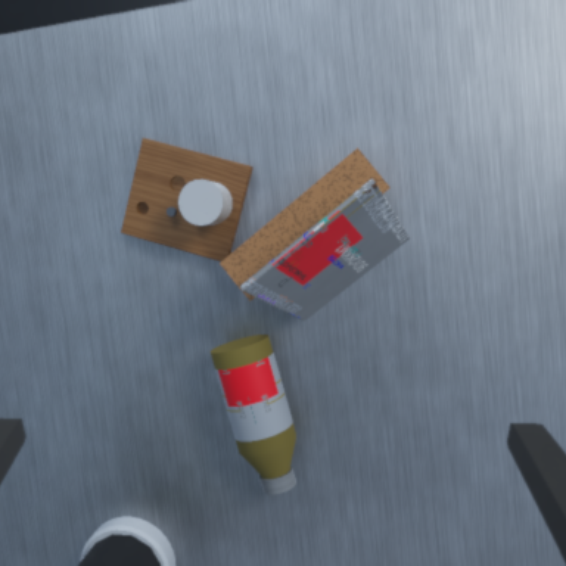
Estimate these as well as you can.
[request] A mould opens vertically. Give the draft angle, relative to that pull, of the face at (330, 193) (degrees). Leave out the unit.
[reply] 90
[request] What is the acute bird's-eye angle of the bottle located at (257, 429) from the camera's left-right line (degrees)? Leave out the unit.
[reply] 74
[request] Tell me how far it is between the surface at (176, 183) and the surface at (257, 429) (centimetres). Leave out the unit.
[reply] 22.4
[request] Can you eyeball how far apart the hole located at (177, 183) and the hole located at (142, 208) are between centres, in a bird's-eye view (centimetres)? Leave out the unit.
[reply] 3.9
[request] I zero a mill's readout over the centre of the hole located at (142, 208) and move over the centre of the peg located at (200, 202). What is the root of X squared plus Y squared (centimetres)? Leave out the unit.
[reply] 6.3
